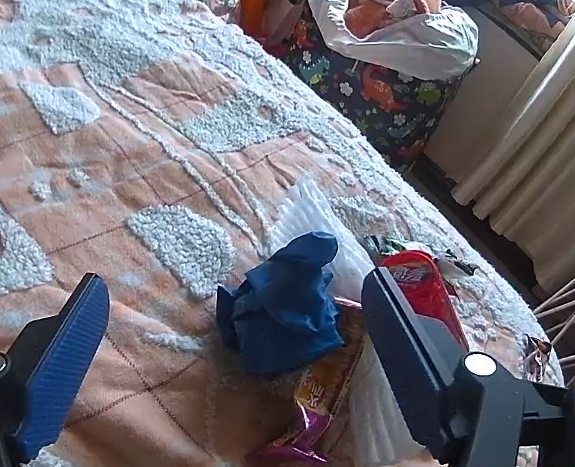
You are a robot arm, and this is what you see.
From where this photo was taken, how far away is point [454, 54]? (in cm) ~97.6 cm.
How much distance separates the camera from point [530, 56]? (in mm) ~1146 mm.
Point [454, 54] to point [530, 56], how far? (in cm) ~42.1 cm.
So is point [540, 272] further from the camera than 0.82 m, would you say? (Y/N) Y.
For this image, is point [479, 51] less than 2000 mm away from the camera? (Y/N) Y.
